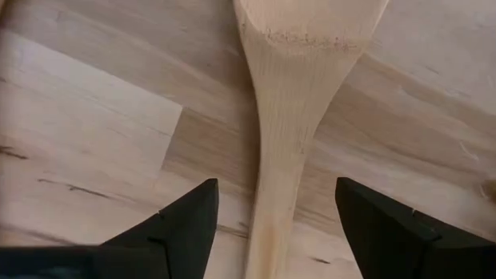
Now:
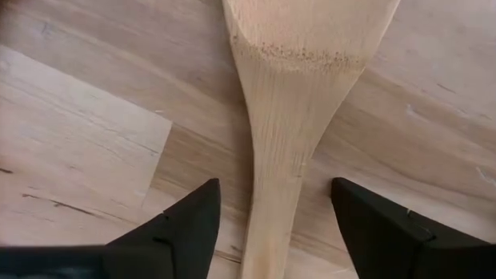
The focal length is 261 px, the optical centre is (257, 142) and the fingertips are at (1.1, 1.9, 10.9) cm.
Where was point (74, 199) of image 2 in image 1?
[88, 182]
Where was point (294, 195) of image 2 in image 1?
[296, 173]
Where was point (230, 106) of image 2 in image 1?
[237, 90]
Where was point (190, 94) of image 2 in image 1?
[200, 79]
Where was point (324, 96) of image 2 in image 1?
[325, 79]
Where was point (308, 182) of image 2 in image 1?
[310, 161]
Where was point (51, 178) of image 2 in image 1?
[66, 163]
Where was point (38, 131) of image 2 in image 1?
[52, 118]
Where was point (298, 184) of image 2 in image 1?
[301, 163]
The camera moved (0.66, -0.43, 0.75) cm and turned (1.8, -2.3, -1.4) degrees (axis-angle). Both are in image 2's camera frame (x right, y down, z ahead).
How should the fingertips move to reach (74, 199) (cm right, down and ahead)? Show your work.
Match in image 1: (88, 182)
Lens distortion: small
Without the rotation = (88, 182) rotated by (-1.8, 2.3, 1.4) degrees = (101, 185)
Shift in x = 101 - 74 = 27 px
Pixels from centre = 101 - 257 = -156 px
Depth = (focal length × move right - pixels from centre × move ahead) / shift = (261 × 0.66 - (-156) × 0.75) / 27 = (172.26 - (-117)) / 27 = 289.26 / 27 = 10.7 cm
Right of the camera = (x - centre x) × depth / focal length = (74 - 257) × 10.7 / 261 = -7.5 cm
Down from the camera = (y - centre y) × depth / focal length = (199 - 142) × 10.7 / 261 = 2.3 cm
From the fingertips = (right, down, depth) - fingertips = (-7.5, 2.3, 10.7) - (1.1, 1.9, 10.9) = (-8.6, 0.4, -0.2) cm
Between the fingers? no
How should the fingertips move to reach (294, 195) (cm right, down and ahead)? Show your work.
Match in image 1: (296, 173)
Lens distortion: small
Without the rotation = (296, 173) rotated by (-1.8, 2.3, 1.4) degrees = (306, 183)
Shift in x = 306 - 294 = 12 px
Pixels from centre = 306 - 257 = 49 px
Depth = (focal length × move right - pixels from centre × move ahead) / shift = (261 × 0.66 - 49 × 0.75) / 12 = (172.26 - 36.75) / 12 = 135.51 / 12 = 11.3 cm
Right of the camera = (x - centre x) × depth / focal length = (294 - 257) × 11.3 / 261 = 1.6 cm
Down from the camera = (y - centre y) × depth / focal length = (195 - 142) × 11.3 / 261 = 2.3 cm
From the fingertips = (right, down, depth) - fingertips = (1.6, 2.3, 11.3) - (1.1, 1.9, 10.9) = (0.5, 0.4, 0.4) cm
Between the fingers? yes
